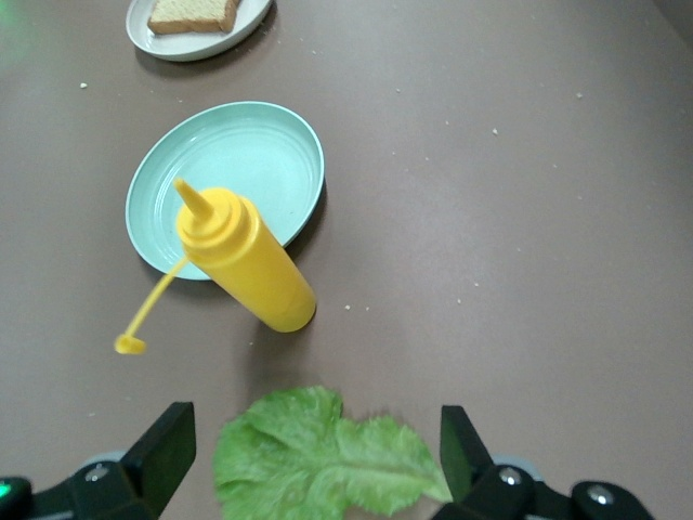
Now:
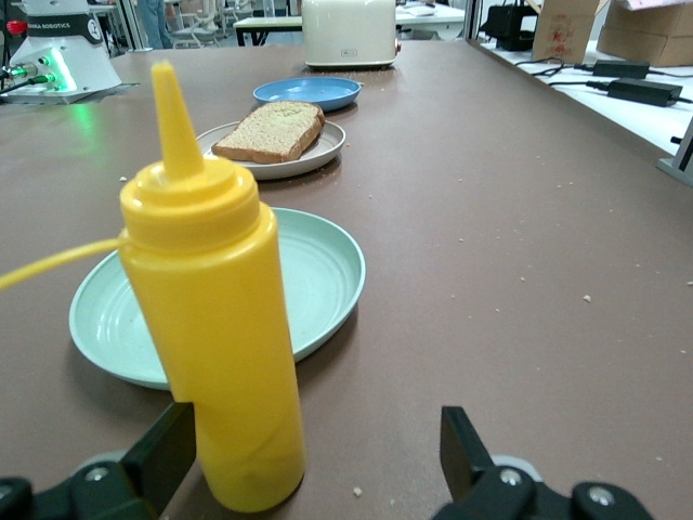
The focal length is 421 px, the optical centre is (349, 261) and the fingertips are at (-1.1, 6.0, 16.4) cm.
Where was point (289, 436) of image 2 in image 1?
[302, 295]
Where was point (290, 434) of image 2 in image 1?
[303, 294]
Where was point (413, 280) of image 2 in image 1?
[361, 144]
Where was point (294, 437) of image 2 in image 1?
[305, 293]
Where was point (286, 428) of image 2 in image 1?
[300, 292]
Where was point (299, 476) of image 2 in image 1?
[314, 307]
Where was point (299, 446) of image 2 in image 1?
[309, 295]
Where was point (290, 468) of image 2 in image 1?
[308, 308]
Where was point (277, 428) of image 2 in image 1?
[295, 295]
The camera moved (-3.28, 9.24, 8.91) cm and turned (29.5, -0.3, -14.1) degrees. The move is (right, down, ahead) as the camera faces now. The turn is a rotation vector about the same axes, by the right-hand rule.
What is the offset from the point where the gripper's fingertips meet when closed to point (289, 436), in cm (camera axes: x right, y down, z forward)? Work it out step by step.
Match in image 1: (302, 295)
Lens distortion: small
Without the rotation = (302, 295) rotated by (-29.5, 0.3, 14.1) degrees = (257, 527)
Parallax in y = 527 − 436 = 91 px
Pixels from centre = 527 − 261 = 266 px
Depth = (focal length × move down − pixels from centre × move ahead) / parallax = (421 × 9.24 − 266 × 8.91) / 91 = (3890.04 − 2370.06) / 91 = 1519.98 / 91 = 16.7 cm
Right of the camera = (x − centre x) × depth / focal length = (289 − 349) × 16.7 / 421 = -2.4 cm
Down from the camera = (y − centre y) × depth / focal length = (436 − 261) × 16.7 / 421 = 6.9 cm
Offset = (right, down, depth) − fingertips = (-2.4, 6.9, 16.7) − (-1.1, 6.0, 16.4) = (-1.3, 0.9, 0.3) cm
Would the fingertips close on that exact spot? maybe
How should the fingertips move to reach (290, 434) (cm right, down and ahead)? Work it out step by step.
Match in image 1: (303, 294)
Lens distortion: small
Without the rotation = (303, 294) rotated by (-29.5, 0.3, 14.1) degrees = (258, 526)
Parallax in y = 526 − 434 = 92 px
Pixels from centre = 526 − 261 = 265 px
Depth = (focal length × move down − pixels from centre × move ahead) / parallax = (421 × 9.24 − 265 × 8.91) / 92 = (3890.04 − 2361.15) / 92 = 1528.89 / 92 = 16.6 cm
Right of the camera = (x − centre x) × depth / focal length = (290 − 349) × 16.6 / 421 = -2.3 cm
Down from the camera = (y − centre y) × depth / focal length = (434 − 261) × 16.6 / 421 = 6.8 cm
Offset = (right, down, depth) − fingertips = (-2.3, 6.8, 16.6) − (-1.1, 6.0, 16.4) = (-1.2, 0.8, 0.2) cm
Would the fingertips close on that exact spot? yes
